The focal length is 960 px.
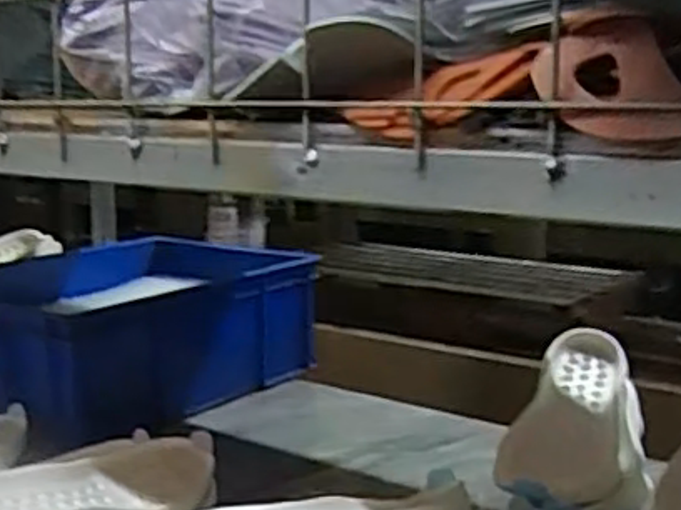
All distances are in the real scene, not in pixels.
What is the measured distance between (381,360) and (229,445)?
40.18 inches

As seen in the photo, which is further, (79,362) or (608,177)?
(79,362)

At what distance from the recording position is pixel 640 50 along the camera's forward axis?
0.384 m

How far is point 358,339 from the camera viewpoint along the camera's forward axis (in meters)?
2.143

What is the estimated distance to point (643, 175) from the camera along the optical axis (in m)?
0.384

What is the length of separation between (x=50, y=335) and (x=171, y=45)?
598 millimetres

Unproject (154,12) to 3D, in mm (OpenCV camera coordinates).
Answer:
(-108, -140, 558)

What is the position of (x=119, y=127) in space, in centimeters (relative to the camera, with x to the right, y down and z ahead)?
(-13.3, -7.7, 57.8)

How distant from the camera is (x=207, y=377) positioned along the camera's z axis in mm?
1244

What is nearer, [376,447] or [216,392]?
[376,447]

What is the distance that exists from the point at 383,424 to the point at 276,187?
73.8cm

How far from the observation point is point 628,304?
2188mm

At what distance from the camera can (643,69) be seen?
38.7cm

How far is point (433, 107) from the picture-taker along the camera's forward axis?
440mm

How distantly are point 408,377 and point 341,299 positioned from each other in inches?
9.01

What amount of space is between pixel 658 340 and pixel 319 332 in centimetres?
76.2

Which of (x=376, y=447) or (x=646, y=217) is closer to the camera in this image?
(x=646, y=217)

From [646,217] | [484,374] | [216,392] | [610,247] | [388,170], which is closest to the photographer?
[646,217]

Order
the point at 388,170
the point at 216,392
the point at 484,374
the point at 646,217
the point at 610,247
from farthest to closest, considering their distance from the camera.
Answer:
the point at 610,247 > the point at 484,374 > the point at 216,392 > the point at 388,170 > the point at 646,217

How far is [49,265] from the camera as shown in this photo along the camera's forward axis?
144.5 centimetres

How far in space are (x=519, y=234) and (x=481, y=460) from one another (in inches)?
51.56

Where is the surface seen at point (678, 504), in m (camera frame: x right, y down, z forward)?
(0.275, 0.203, 0.775)

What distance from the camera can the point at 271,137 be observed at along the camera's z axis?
510 millimetres
